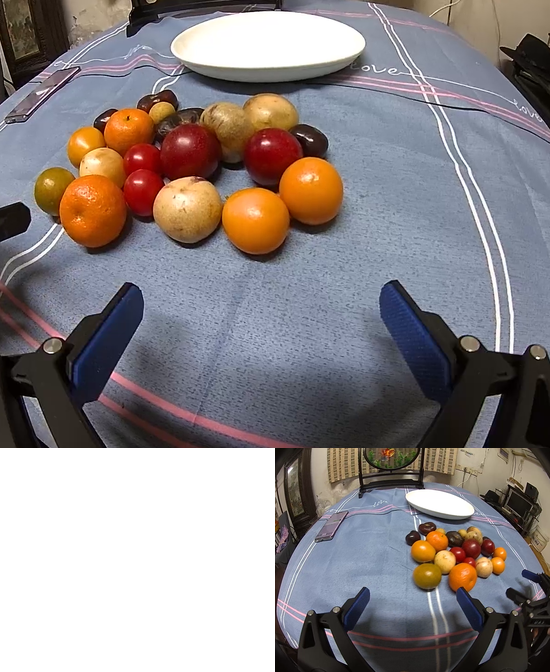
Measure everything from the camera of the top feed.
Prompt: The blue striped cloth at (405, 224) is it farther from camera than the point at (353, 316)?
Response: yes

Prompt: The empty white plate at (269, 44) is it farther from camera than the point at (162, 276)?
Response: yes

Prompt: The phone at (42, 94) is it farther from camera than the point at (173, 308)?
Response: yes

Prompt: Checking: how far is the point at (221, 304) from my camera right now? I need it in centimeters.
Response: The camera is 14.0 cm from the point at (221, 304).

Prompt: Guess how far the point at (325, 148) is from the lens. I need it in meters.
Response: About 0.195 m from the camera.

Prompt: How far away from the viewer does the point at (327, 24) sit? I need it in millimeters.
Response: It's about 353 mm away.

